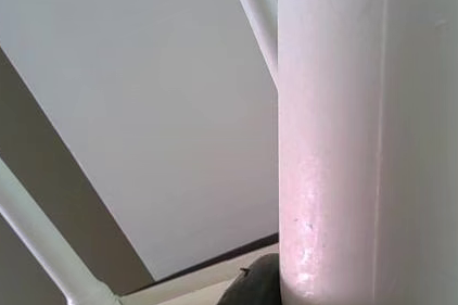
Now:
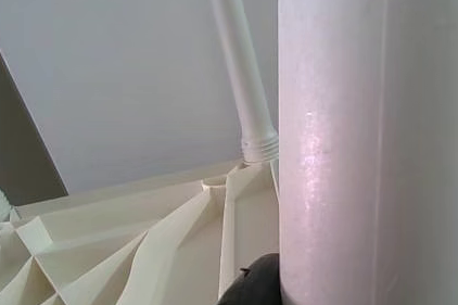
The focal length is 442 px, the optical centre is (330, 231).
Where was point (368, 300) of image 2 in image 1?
moved
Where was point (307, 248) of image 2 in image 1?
moved
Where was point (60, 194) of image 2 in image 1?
[142, 279]
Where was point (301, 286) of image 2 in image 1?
moved
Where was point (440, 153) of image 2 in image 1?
moved
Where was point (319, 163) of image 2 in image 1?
moved
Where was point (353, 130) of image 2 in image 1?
moved
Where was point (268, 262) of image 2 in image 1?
on the gripper
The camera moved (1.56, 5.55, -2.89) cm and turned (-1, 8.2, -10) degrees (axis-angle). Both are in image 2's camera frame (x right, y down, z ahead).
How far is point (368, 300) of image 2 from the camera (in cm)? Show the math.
Same point in image 1: it moved, so can't triangulate
Estimated depth ~ 6.4 cm
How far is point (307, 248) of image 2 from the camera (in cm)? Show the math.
Same point in image 1: it moved, so can't triangulate
Estimated depth ~ 6.8 cm
